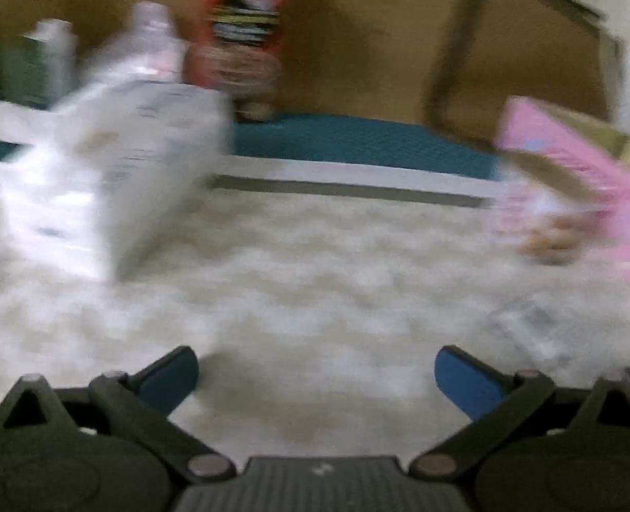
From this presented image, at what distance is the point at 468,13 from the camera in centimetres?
40.5

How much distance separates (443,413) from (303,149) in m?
0.241

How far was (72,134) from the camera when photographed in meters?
0.146

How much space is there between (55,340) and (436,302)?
0.591 feet

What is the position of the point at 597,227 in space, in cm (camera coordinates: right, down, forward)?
(25.3, -2.6, 27.6)

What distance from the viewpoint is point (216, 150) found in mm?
251

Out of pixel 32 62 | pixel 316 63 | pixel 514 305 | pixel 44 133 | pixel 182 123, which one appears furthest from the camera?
pixel 316 63

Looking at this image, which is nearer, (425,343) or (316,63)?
(425,343)

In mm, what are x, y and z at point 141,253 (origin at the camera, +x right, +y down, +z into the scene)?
(-90, -2, 184)

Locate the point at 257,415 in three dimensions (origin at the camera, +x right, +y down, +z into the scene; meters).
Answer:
(-0.021, 0.057, 0.129)

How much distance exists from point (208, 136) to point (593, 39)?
1.963 ft

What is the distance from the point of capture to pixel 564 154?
31.5 centimetres

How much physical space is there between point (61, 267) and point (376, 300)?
0.530 ft

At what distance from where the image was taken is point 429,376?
14.9 cm

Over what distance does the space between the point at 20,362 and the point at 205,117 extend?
0.594 ft

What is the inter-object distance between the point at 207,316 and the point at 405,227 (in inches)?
5.25

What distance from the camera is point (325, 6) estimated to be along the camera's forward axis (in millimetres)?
396

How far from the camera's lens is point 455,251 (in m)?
0.219

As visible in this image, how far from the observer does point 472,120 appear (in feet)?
1.612

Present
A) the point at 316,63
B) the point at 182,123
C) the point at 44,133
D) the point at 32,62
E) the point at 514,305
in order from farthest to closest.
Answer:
the point at 316,63
the point at 32,62
the point at 182,123
the point at 514,305
the point at 44,133

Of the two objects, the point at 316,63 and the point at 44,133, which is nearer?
the point at 44,133

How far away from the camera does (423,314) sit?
6.94 inches

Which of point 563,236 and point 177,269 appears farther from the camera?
point 563,236
